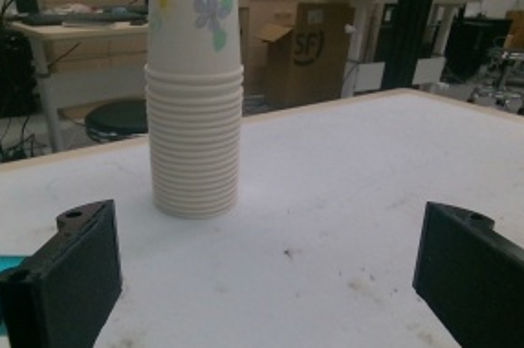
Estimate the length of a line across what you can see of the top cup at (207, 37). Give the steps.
True size ≈ 5.9 cm
Edges: (149, 37), (239, 37)
Size in the image = 239 - 149 = 90 px
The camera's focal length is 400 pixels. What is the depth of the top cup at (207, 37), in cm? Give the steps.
Distance from the camera = focal length × true size / size in the image = 400 × 5.9 / 90 = 26.2 cm
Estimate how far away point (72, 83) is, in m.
1.71
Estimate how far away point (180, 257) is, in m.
0.27
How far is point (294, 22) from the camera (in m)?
2.43
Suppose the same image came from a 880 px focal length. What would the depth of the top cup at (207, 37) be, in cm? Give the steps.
Distance from the camera = focal length × true size / size in the image = 880 × 5.9 / 90 = 57.7 cm
